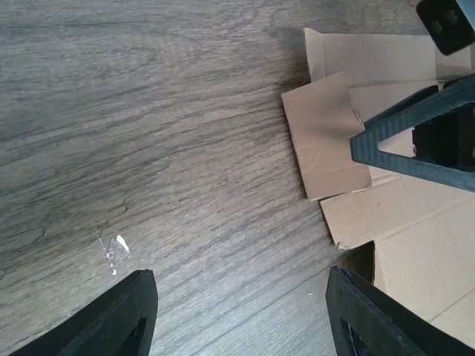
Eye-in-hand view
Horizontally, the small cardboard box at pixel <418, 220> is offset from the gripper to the right.
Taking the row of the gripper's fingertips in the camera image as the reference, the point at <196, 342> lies below it.
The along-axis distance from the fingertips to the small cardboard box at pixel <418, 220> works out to 7 in.
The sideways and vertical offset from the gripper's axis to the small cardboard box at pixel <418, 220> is 7 in right and 3 in down.
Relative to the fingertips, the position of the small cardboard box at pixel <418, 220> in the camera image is higher.
